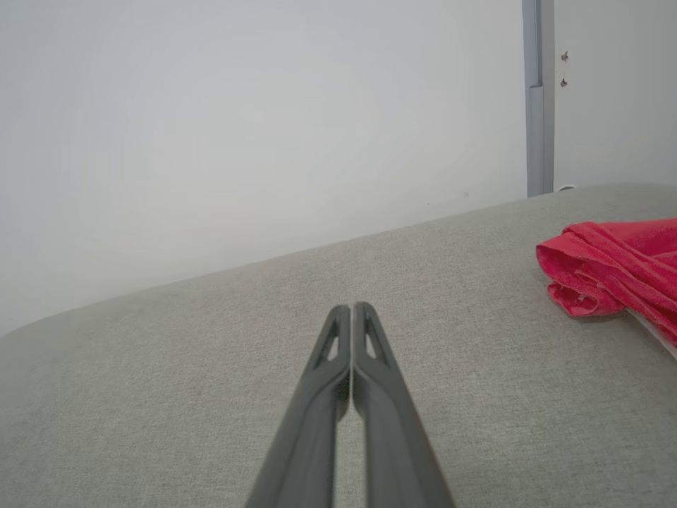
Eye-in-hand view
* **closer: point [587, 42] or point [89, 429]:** point [89, 429]
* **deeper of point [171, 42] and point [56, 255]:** point [56, 255]
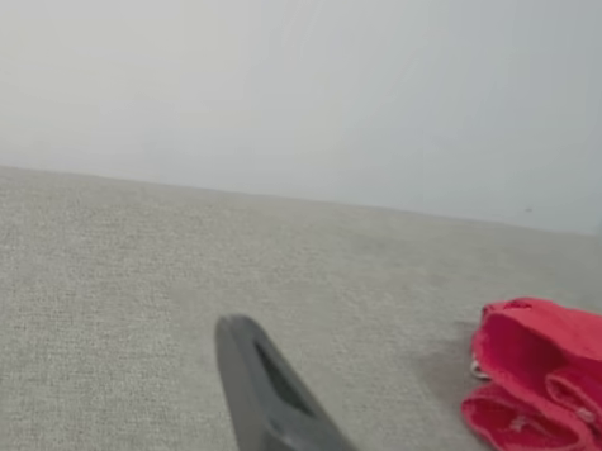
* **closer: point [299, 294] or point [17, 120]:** point [299, 294]
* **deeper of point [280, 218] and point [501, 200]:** point [501, 200]
